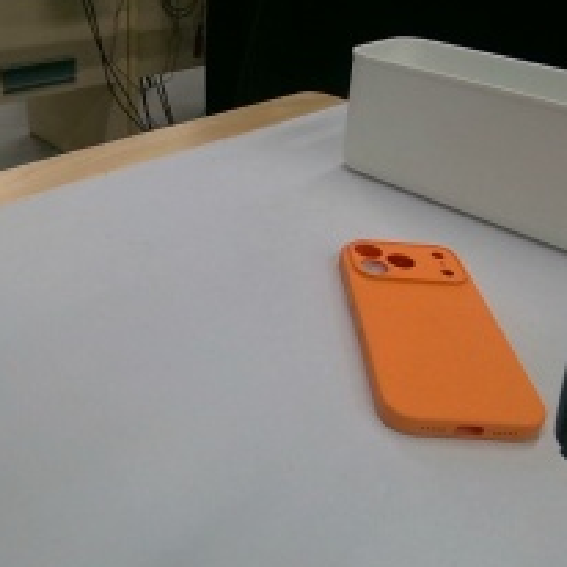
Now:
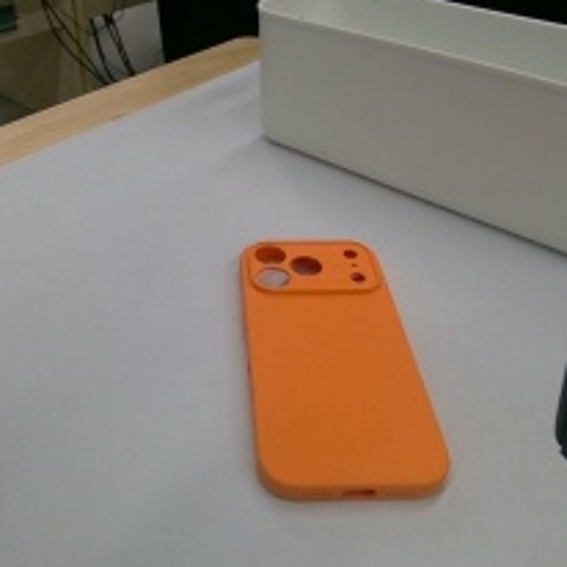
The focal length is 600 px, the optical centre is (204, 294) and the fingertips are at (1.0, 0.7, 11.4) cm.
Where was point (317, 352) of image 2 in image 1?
[419, 324]
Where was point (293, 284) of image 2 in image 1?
[392, 273]
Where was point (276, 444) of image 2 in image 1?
[394, 385]
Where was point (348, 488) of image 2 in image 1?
[460, 424]
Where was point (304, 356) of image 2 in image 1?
[409, 326]
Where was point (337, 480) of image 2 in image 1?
[450, 416]
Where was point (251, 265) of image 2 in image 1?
[353, 256]
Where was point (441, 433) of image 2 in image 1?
[536, 390]
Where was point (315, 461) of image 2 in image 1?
[429, 401]
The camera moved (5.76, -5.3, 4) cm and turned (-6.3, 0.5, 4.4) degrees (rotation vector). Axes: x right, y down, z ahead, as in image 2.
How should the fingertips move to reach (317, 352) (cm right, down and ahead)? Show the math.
In image 1: (419, 324)
Lens distortion: small
Without the rotation = (419, 324) rotated by (6.3, -0.5, -4.4) degrees = (413, 242)
Shift in y = 242 − 352 = -110 px
Pixels from centre = 242 − 294 = -52 px
Depth = (focal length × move down − pixels from centre × move ahead) / shift = (600 × (-5.3) − (-52) × 4) / (-110) = (-3180 − (-208)) / (-110) = -2972 / (-110) = 27.0 cm
Right of the camera = (x − centre x) × depth / focal length = (317 − 204) × 27.0 / 600 = 5.1 cm
Down from the camera = (y − centre y) × depth / focal length = (352 − 294) × 27.0 / 600 = 2.6 cm
Offset = (right, down, depth) − fingertips = (5.1, 2.6, 27.0) − (1.0, 0.7, 11.4) = (4.1, 1.9, 15.6) cm
Would closing now pinch that exact spot? no
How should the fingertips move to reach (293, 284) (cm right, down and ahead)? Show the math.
In image 1: (392, 273)
Lens distortion: small
Without the rotation = (392, 273) rotated by (6.3, -0.5, -4.4) degrees = (384, 192)
Shift in y = 192 − 284 = -92 px
Pixels from centre = 192 − 294 = -102 px
Depth = (focal length × move down − pixels from centre × move ahead) / shift = (600 × (-5.3) − (-102) × 4) / (-92) = (-3180 − (-408)) / (-92) = -2772 / (-92) = 30.1 cm
Right of the camera = (x − centre x) × depth / focal length = (293 − 204) × 30.1 / 600 = 4.5 cm
Down from the camera = (y − centre y) × depth / focal length = (284 − 294) × 30.1 / 600 = -0.5 cm
Offset = (right, down, depth) − fingertips = (4.5, -0.5, 30.1) − (1.0, 0.7, 11.4) = (3.5, -1.2, 18.7) cm
Would closing now pinch that exact spot? no
